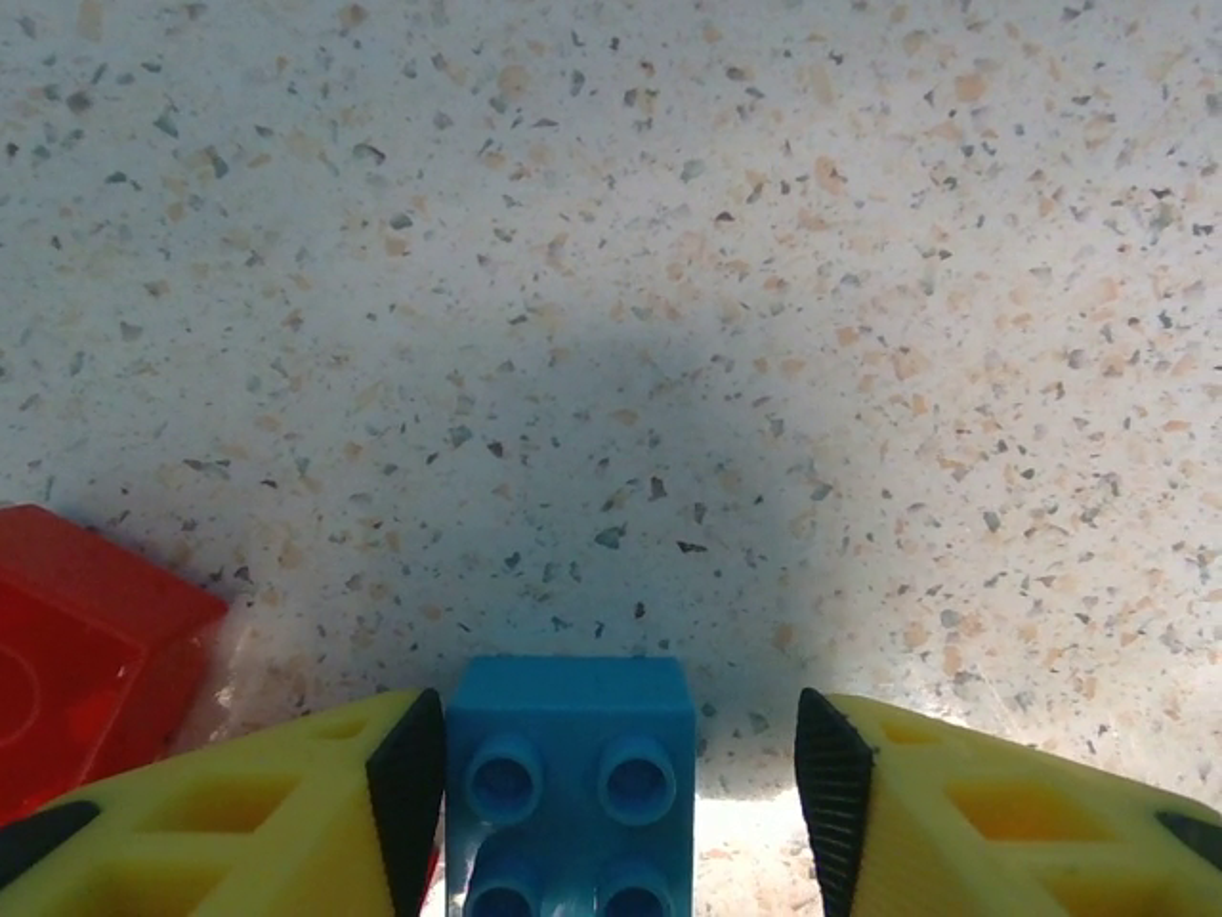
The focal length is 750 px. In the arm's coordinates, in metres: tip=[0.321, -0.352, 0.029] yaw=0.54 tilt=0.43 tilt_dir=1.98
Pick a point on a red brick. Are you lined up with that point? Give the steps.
Red brick: pixel (88, 661)
Going straight down, the gripper lands at: (621, 730)
Gap right in the picture ≈ -0.063 m
Gap up in the picture ≈ 0.010 m
Picture right, in the arm's axes = (cos(yaw), sin(yaw)) = (cos(0.54), sin(0.54)) = (0.858, 0.514)
Picture up, in the arm's axes = (-sin(yaw), cos(yaw)) = (-0.514, 0.858)
Move = gap right × picture right + gap up × picture up = -0.063 × (0.858, 0.514) + 0.010 × (-0.514, 0.858) = (-0.059, -0.024) m
Target = tip + move = (0.321, -0.352) + (-0.059, -0.024) = (0.262, -0.376) m
Length of the move = √((-0.059)² + (-0.024)²) = 0.064 m
Lined up (within 0.02 m)? 0.064 ≥ 0.02, so no
